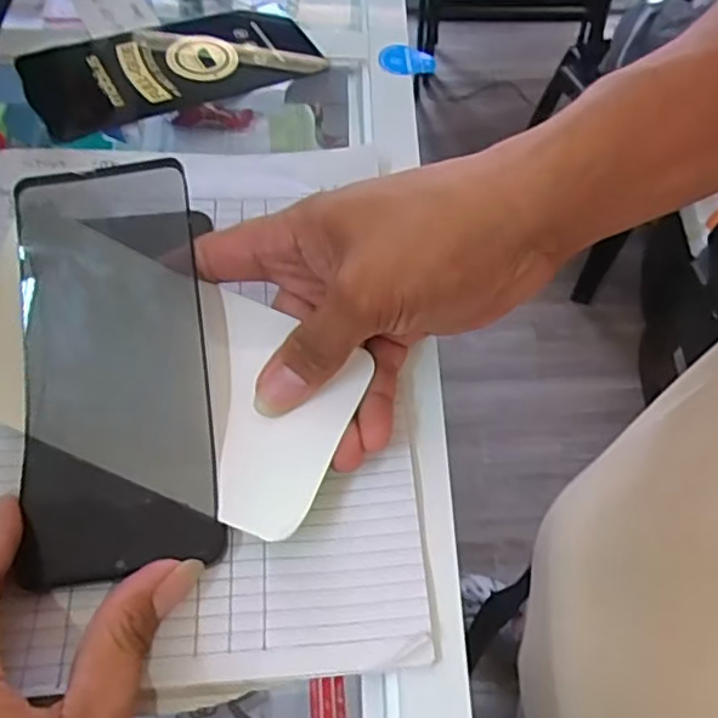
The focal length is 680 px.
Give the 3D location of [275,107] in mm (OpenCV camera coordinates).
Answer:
(-47, -141, 380)

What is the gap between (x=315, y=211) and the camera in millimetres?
260

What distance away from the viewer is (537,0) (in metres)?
1.701

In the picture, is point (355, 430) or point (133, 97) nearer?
point (355, 430)

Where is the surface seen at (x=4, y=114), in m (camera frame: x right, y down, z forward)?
(-0.213, -0.147, 0.412)

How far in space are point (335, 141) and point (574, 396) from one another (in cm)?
114.7

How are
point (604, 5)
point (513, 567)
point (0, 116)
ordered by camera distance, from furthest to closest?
point (604, 5)
point (513, 567)
point (0, 116)

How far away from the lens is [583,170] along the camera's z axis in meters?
0.240

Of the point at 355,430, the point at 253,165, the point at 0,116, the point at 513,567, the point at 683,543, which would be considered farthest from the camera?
the point at 513,567

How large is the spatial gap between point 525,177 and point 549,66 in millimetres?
1980

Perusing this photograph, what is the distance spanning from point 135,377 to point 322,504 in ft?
0.298

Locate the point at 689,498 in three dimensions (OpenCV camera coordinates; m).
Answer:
(0.112, 0.047, 0.231)

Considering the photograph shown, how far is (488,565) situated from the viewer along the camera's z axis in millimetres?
1298

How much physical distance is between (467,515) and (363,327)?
1148 millimetres

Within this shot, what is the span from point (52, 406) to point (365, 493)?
12.8 cm

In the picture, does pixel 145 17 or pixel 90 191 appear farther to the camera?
pixel 145 17

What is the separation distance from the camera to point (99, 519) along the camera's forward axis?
10.16 inches

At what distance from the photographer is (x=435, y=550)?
0.901ft

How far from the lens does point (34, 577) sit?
9.84 inches

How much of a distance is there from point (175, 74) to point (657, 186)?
263mm

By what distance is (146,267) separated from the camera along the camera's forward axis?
28.1cm

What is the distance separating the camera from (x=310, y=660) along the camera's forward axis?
0.806 ft
